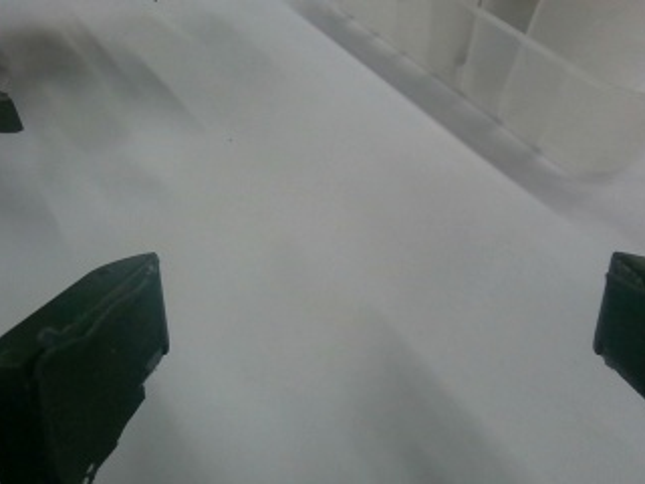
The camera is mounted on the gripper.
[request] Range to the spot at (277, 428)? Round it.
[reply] 6 inches
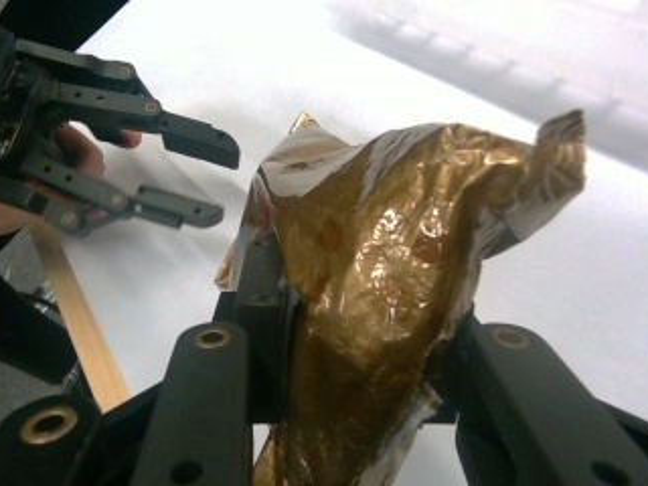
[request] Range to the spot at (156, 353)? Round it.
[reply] 9 inches
